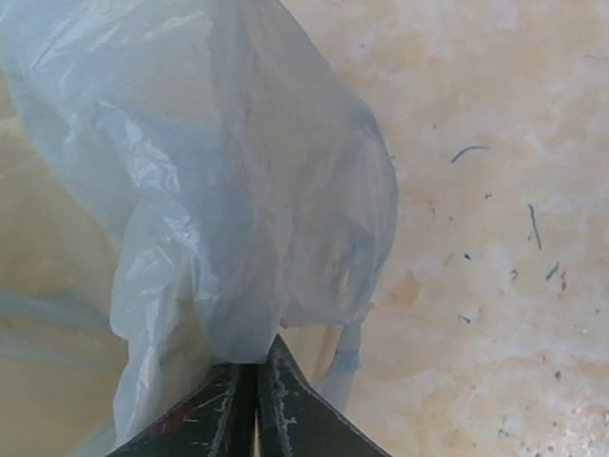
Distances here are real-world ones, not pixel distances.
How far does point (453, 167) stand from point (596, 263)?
9.0 centimetres

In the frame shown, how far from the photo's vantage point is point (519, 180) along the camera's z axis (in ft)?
1.164

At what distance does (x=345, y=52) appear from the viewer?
38.5cm

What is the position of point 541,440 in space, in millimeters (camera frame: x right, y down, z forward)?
(122, 109, 328)

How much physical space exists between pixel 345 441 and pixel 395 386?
271 mm

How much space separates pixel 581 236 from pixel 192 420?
0.302 meters

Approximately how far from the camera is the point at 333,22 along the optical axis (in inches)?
15.35

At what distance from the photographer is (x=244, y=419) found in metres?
0.092

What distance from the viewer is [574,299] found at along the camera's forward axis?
1.111 feet

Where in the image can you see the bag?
[208,195]

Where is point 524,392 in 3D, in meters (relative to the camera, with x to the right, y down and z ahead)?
(0.114, 0.086, 0.334)

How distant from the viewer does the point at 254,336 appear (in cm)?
12.4

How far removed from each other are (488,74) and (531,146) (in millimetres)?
48

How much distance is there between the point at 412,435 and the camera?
339 mm

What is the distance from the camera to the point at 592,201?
0.347 m
